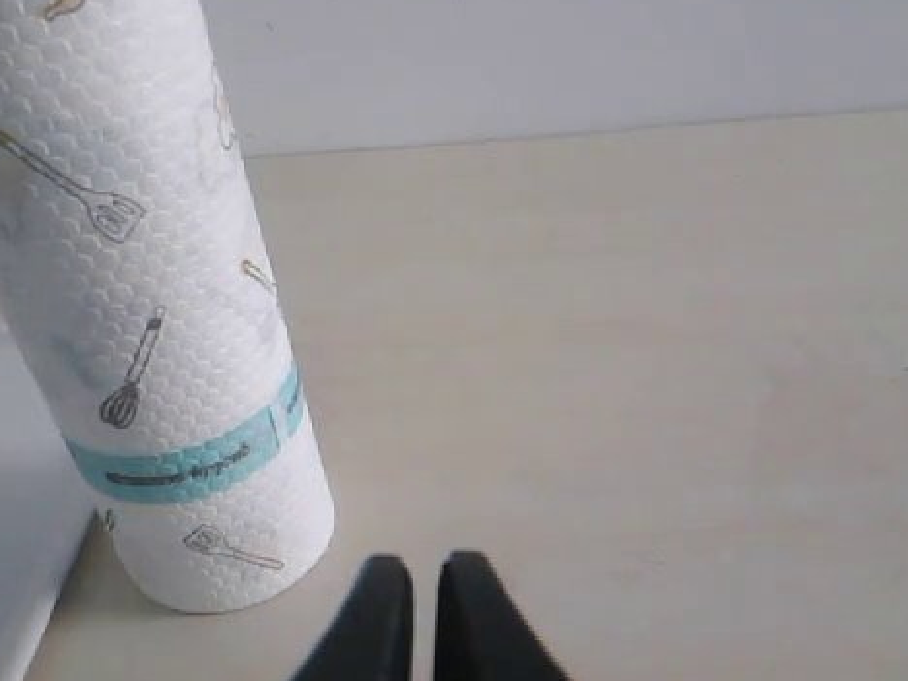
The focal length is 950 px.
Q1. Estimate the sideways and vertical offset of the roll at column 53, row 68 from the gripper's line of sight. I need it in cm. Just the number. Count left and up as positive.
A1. 8.7, 5.9

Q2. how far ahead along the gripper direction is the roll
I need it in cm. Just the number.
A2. 13.6

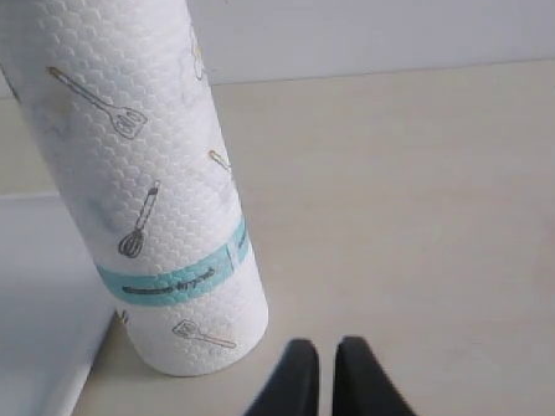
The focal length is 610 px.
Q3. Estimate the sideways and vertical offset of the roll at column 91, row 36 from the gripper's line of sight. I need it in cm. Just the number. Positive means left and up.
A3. 8.7, 5.5

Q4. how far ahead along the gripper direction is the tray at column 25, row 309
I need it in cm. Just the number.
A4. 25.7

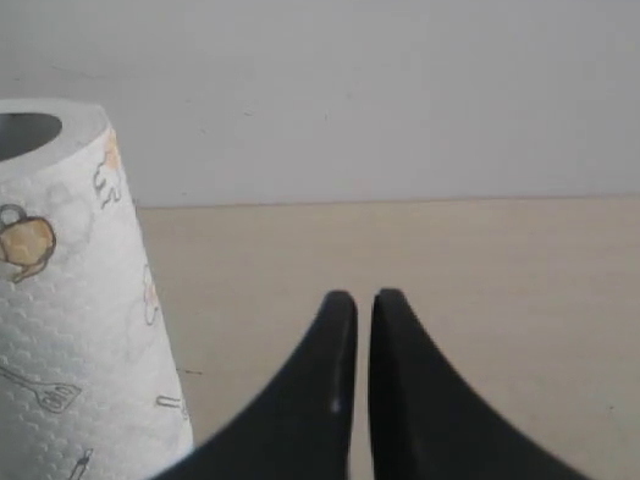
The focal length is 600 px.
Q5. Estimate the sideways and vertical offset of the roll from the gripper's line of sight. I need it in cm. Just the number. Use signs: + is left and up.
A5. 10.2, -8.7

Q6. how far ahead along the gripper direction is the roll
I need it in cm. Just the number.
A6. 7.7

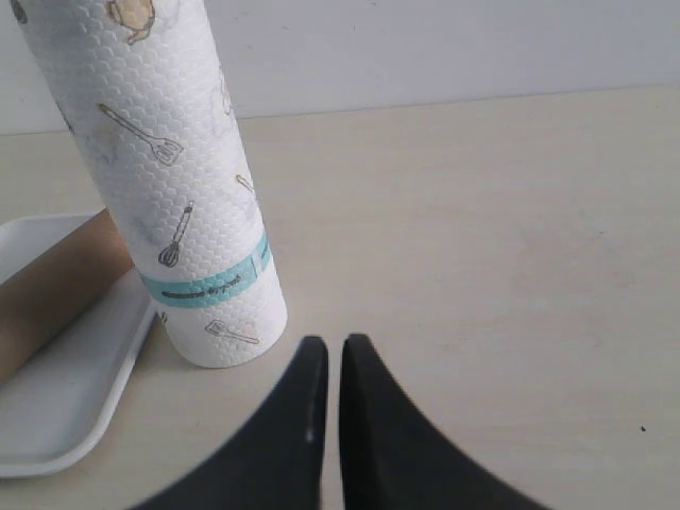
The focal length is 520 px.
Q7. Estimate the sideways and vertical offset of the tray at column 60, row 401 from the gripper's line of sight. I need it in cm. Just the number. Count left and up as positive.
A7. 17.4, -14.5

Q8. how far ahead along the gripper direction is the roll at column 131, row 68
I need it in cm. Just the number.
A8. 13.6

